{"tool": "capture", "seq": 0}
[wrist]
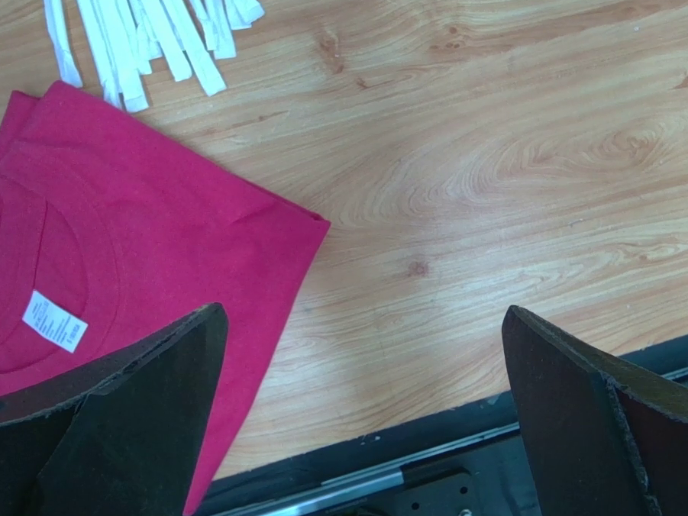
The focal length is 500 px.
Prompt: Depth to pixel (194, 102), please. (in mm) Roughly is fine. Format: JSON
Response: {"result_mm": 352}

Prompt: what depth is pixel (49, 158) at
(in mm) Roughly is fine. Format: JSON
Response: {"result_mm": 325}

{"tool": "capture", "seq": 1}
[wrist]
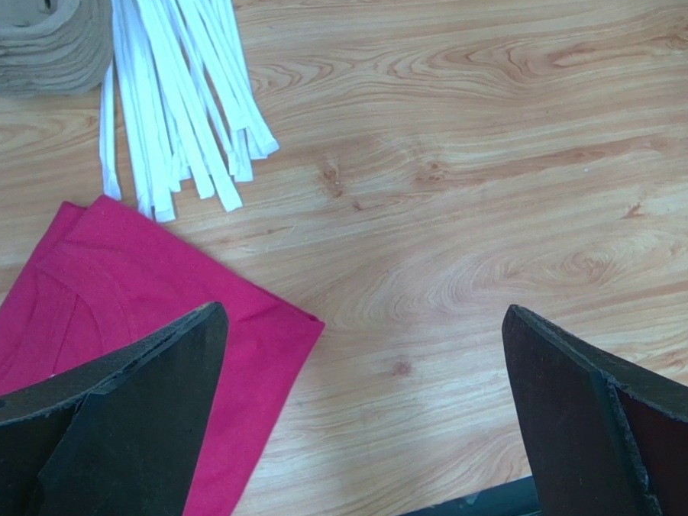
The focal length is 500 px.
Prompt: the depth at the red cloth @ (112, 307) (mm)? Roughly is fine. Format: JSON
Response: {"result_mm": 379}

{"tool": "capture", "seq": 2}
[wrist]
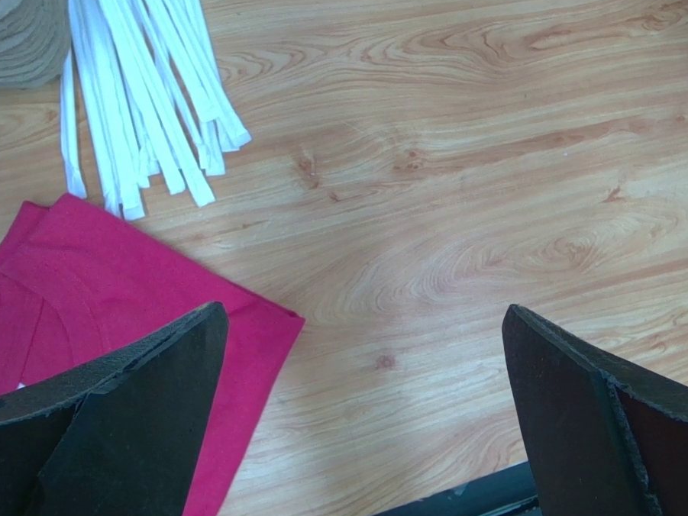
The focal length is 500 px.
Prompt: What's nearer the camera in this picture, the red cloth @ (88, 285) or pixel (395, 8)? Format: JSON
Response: {"result": "red cloth @ (88, 285)"}

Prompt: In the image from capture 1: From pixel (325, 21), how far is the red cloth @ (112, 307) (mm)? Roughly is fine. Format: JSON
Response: {"result_mm": 300}

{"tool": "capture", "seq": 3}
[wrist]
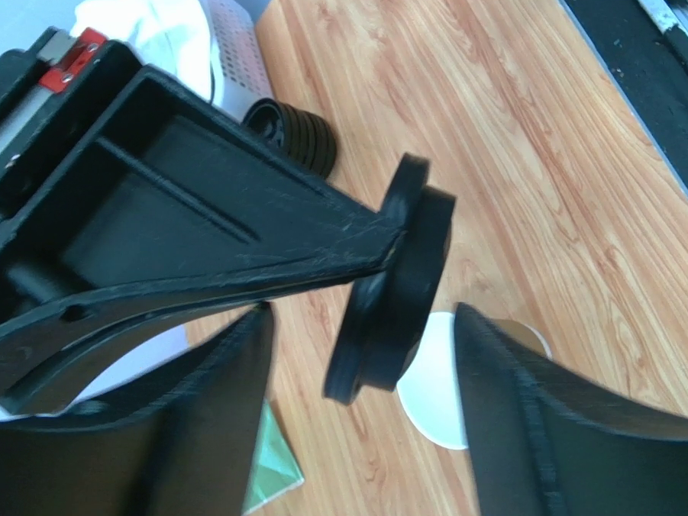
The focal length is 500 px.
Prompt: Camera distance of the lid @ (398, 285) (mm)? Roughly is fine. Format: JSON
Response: {"result_mm": 128}

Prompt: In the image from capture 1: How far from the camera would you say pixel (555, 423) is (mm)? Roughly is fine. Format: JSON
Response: {"result_mm": 106}

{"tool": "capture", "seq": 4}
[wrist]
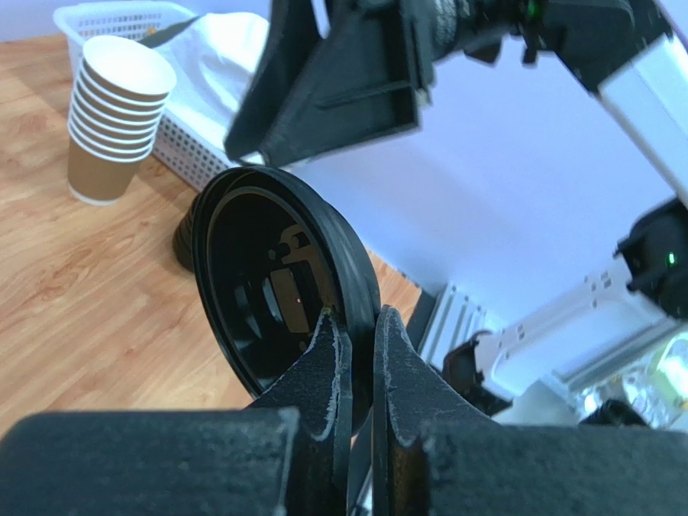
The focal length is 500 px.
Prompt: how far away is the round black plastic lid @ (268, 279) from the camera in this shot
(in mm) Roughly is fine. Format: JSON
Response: {"result_mm": 186}

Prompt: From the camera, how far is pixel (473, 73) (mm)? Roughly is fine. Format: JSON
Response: {"result_mm": 709}

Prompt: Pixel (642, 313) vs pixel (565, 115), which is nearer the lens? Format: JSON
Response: {"result": "pixel (642, 313)"}

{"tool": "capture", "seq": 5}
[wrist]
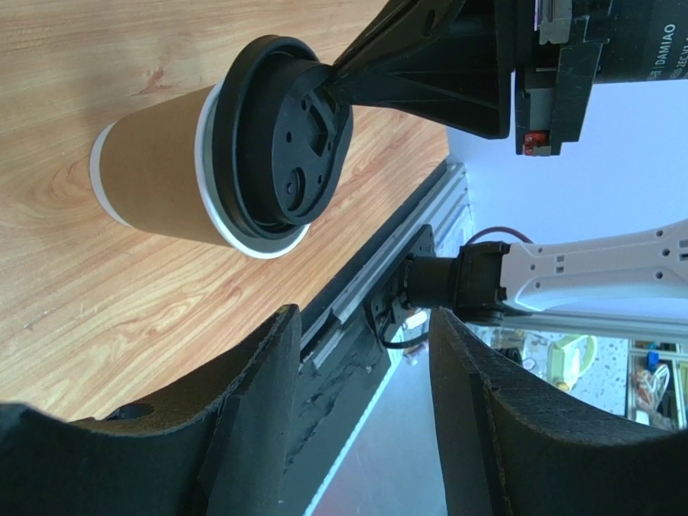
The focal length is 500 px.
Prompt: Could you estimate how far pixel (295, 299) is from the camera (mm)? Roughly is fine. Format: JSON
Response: {"result_mm": 421}

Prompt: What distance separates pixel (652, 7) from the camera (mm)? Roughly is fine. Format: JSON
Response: {"result_mm": 126}

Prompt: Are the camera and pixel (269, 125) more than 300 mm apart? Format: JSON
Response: {"result": false}

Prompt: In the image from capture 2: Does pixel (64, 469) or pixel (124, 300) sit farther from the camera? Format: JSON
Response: {"result": "pixel (124, 300)"}

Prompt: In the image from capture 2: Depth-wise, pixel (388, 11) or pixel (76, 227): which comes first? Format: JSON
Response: {"result": "pixel (76, 227)"}

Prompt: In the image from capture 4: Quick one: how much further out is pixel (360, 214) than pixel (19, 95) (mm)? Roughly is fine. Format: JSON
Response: {"result_mm": 239}

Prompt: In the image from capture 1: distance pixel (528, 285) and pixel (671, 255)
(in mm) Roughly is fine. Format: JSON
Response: {"result_mm": 149}

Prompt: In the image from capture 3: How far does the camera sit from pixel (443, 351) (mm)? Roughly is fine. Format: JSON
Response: {"result_mm": 338}

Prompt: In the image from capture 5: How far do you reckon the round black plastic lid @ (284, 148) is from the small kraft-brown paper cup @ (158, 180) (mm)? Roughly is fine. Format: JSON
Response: {"result_mm": 64}

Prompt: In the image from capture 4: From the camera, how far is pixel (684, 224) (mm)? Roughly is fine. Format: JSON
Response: {"result_mm": 409}

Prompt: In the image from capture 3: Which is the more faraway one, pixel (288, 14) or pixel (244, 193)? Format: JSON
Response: {"result": "pixel (288, 14)"}

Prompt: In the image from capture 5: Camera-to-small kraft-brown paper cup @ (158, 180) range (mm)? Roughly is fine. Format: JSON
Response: {"result_mm": 221}

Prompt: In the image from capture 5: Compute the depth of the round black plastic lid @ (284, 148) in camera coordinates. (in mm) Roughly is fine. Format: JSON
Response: {"result_mm": 197}

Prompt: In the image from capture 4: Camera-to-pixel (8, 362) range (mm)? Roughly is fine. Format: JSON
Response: {"result_mm": 458}

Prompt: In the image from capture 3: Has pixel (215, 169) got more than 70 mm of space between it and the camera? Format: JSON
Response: {"result": true}

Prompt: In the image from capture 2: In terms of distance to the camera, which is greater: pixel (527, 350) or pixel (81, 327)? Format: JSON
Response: {"result": "pixel (81, 327)"}

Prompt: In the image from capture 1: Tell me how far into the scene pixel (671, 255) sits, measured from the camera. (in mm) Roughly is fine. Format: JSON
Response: {"result_mm": 451}

